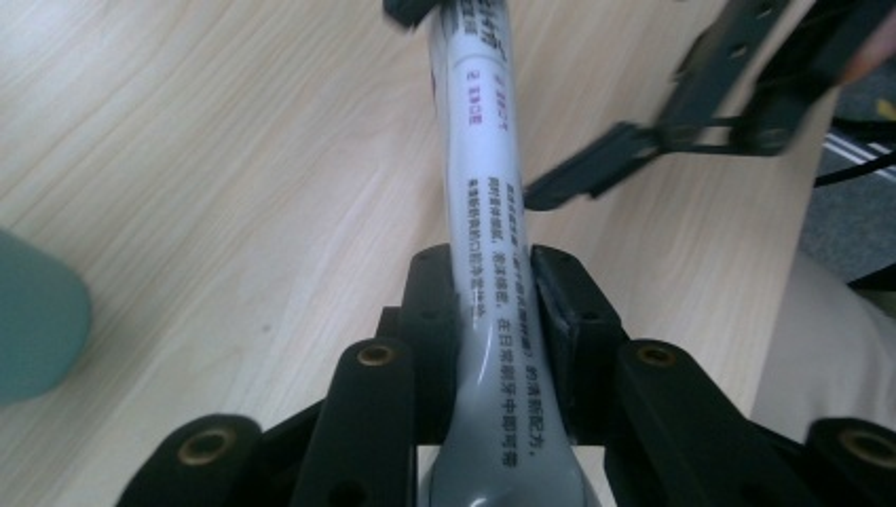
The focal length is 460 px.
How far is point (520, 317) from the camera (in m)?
0.08
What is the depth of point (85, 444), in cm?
19.2
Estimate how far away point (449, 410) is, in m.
0.07
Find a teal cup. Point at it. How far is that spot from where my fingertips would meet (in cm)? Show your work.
Where the fingertips would meet: at (487, 284), depth ≈ 11.4 cm
Teal cup: at (45, 301), depth ≈ 17.6 cm
Ahead = object depth - fingertip depth = 17.6 - 11.4 = 6.2 cm
Right of the fingertips ≈ -16.6 cm
Down from the fingertips ≈ 1.1 cm
Distance = √(ahead² + right² + down²) = √(6.2² + (-16.6)² + 1.1²) = 17.8 cm
